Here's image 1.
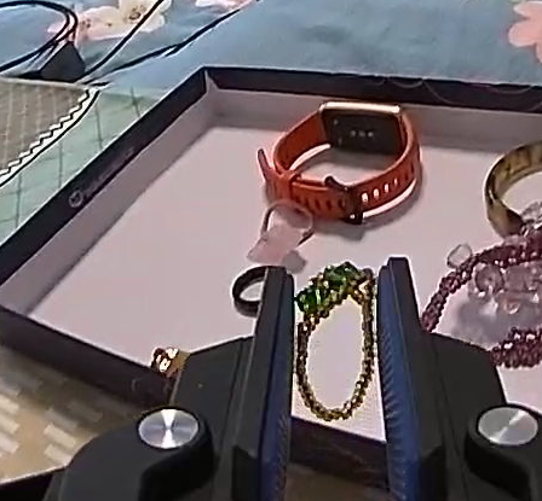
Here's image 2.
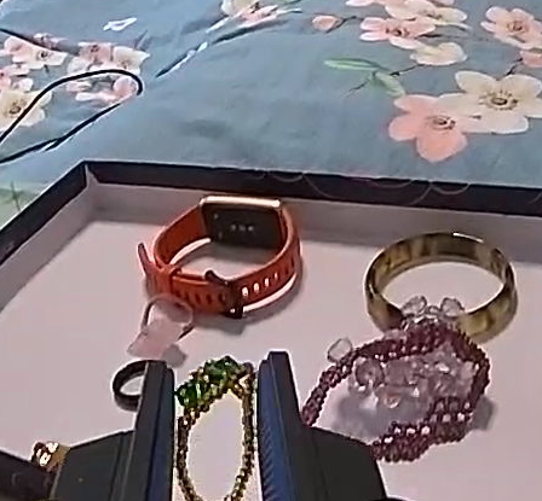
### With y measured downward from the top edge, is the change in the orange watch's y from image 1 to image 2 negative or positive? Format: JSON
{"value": "positive"}

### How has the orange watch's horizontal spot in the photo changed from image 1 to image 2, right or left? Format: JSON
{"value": "left"}

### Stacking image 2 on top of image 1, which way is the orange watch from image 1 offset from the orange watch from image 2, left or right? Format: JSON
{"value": "right"}

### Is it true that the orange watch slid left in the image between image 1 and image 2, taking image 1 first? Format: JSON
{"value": "yes"}

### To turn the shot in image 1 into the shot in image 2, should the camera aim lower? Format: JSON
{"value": "no"}

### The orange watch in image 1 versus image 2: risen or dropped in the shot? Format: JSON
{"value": "risen"}

